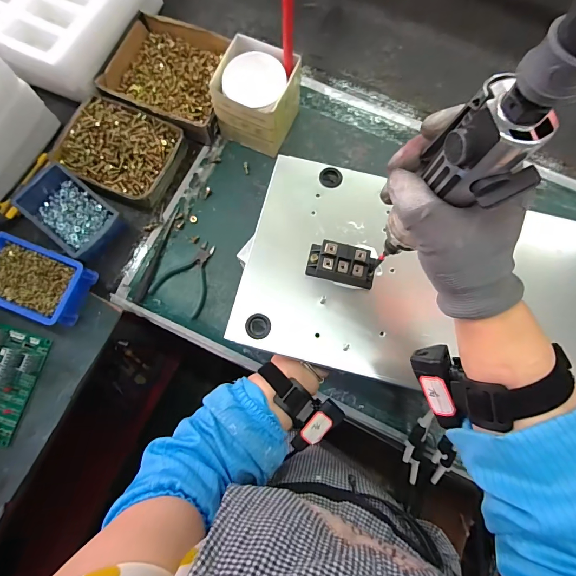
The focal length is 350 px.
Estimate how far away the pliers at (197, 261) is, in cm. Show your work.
Opposite edges: (147, 296), (214, 246)
Physical span across the line of sight ≈ 13.0 cm
Span in the image = √((214 - 147)² + (296 - 246)²) = 84 px
Depth = focal length · physical span / span in the image = 350 · 13.0 / 84 = 54.2 cm
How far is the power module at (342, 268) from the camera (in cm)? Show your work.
Opposite edges: (308, 255), (374, 272)
Physical span across the line of sight ≈ 8.0 cm
Span in the image = √((374 - 308)² + (272 - 255)²) = 68 px
Depth = focal length · physical span / span in the image = 350 · 8.0 / 68 = 41.2 cm
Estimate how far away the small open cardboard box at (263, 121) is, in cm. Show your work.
Opposite edges: (277, 47), (238, 143)
Physical span across the line of sight ≈ 16.3 cm
Span in the image = √((277 - 238)² + (143 - 47)²) = 104 px
Depth = focal length · physical span / span in the image = 350 · 16.3 / 104 = 54.9 cm
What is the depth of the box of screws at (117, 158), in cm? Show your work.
Opposite edges: (66, 125), (175, 175)
Physical span across the line of sight ≈ 19.5 cm
Span in the image = √((175 - 66)² + (175 - 125)²) = 120 px
Depth = focal length · physical span / span in the image = 350 · 19.5 / 120 = 56.9 cm
